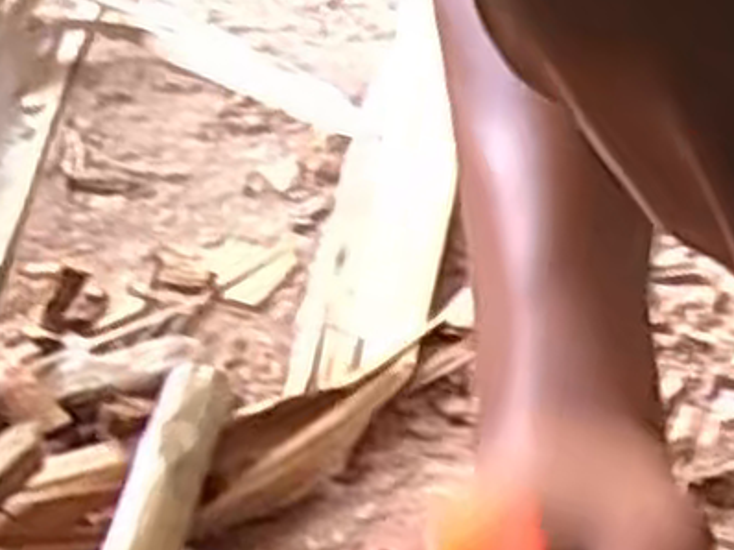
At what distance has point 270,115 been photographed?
912 mm

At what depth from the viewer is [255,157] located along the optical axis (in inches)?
34.46

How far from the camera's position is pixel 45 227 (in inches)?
32.25

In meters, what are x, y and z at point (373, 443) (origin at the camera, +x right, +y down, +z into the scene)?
(0.003, 0.076, 0.639)

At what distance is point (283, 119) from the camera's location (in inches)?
35.77

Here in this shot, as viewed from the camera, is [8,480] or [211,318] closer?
[8,480]

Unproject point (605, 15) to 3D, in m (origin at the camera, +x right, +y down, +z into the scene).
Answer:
(0.034, -0.037, 0.210)

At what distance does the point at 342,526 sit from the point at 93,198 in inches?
12.59

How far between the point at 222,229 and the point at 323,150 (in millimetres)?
95

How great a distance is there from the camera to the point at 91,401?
2.167 ft

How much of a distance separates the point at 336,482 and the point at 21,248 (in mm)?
276

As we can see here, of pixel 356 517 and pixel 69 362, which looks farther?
pixel 69 362

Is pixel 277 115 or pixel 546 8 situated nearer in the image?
pixel 546 8

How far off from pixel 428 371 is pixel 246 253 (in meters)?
0.159

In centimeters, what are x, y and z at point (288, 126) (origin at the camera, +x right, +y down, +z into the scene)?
(-4.9, -9.2, 89.9)

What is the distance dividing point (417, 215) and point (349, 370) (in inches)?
4.75

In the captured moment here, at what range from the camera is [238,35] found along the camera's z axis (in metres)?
1.019

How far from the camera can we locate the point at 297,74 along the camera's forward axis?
3.168ft

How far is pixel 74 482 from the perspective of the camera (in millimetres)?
610

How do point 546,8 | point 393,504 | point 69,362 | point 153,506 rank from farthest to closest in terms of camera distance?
point 69,362
point 393,504
point 153,506
point 546,8

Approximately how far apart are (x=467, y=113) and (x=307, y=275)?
0.337 meters

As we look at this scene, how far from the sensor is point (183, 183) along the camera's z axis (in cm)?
85.5

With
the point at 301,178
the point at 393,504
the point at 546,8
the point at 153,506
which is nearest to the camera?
the point at 546,8
